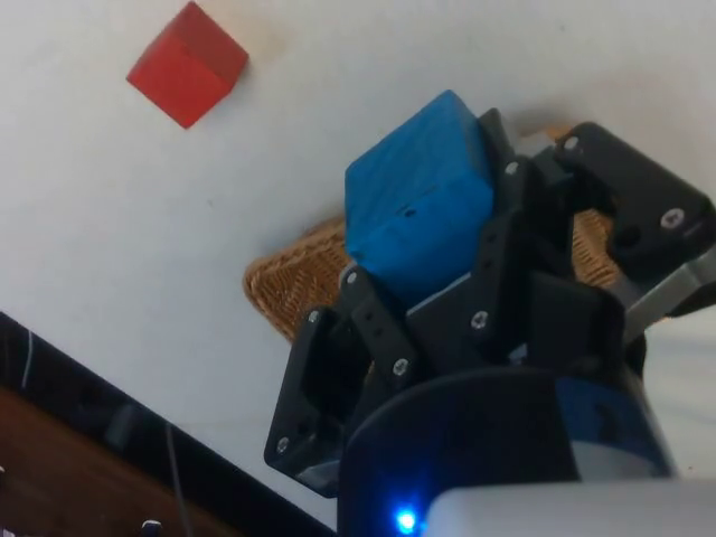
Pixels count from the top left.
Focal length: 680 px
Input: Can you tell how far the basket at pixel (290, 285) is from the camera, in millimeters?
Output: 578 mm
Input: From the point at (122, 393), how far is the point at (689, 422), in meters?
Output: 0.631 m
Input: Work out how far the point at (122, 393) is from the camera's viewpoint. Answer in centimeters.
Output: 81.5 cm
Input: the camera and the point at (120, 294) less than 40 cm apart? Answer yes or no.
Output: no
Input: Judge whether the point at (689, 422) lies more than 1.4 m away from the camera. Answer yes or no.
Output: no
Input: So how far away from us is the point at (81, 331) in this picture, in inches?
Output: 28.0 in
